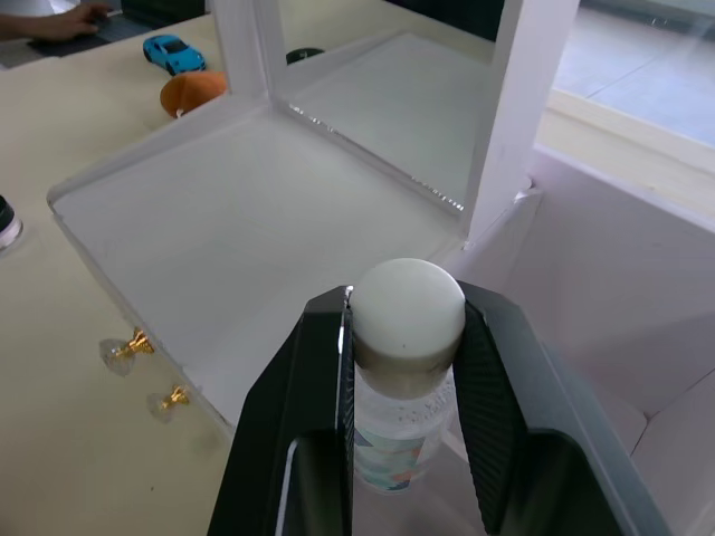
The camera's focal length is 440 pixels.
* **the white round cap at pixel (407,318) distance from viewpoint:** 3 inches
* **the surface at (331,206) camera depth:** 8 inches
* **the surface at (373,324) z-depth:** 3 inches
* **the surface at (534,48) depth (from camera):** 6 inches
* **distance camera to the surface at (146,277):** 7 inches
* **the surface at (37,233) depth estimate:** 14 inches
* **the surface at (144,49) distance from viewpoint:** 22 inches
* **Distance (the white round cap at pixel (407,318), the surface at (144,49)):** 25 inches
